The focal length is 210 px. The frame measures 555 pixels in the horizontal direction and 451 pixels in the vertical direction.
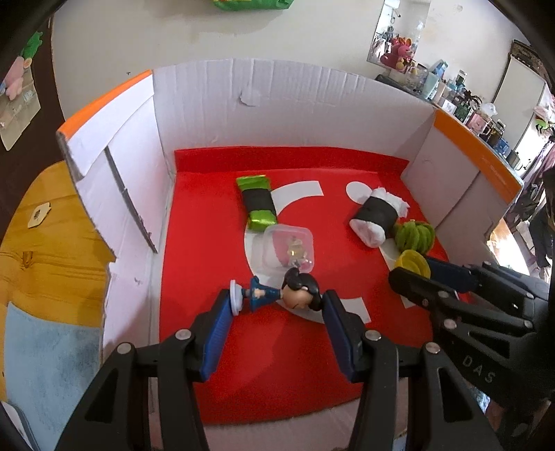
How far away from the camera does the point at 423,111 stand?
15.4 cm

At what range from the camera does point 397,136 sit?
18.2 centimetres

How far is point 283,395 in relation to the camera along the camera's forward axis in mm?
94

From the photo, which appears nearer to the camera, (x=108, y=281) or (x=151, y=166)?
(x=108, y=281)

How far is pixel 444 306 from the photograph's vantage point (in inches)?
3.25

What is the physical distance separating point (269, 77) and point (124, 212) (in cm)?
14.1

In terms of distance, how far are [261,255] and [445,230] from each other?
19.3cm

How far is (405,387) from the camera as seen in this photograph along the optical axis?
3.73 inches

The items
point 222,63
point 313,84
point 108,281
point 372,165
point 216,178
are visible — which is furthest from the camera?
point 372,165

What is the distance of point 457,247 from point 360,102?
0.559 feet

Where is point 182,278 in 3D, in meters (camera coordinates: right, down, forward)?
(-0.063, 0.025, 0.130)

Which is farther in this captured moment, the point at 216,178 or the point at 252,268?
the point at 216,178

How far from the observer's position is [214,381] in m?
0.095

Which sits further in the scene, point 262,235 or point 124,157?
point 262,235

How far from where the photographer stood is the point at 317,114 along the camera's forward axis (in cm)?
16.2

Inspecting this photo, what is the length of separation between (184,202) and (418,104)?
0.809 ft

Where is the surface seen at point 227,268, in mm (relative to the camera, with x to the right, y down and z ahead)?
(-34, 18, 138)

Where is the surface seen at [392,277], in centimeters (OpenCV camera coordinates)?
(8.2, 2.6, 13.6)

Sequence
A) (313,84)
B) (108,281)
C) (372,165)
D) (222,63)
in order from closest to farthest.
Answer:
(108,281)
(222,63)
(313,84)
(372,165)

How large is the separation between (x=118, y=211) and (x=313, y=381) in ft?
0.466

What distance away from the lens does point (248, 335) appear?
11.5cm

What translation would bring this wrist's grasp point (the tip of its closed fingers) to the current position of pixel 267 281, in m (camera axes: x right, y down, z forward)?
(-0.007, -0.009, 0.006)

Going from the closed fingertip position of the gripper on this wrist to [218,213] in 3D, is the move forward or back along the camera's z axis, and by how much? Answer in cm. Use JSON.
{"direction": "forward", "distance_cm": 3.2}

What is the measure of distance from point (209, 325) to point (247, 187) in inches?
4.70

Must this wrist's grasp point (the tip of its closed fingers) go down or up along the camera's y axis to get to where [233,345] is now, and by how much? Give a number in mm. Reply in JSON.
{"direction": "down", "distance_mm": 25}

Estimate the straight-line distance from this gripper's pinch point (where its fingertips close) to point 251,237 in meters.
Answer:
0.048

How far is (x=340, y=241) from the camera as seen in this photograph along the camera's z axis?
0.163m
